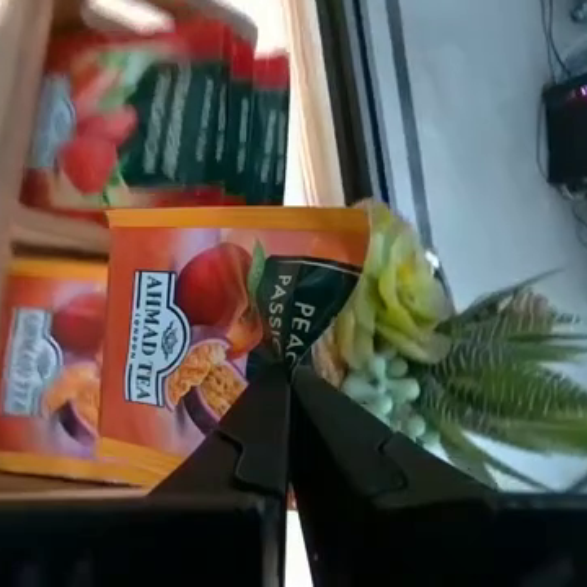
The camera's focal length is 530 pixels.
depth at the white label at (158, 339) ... 0.126 metres
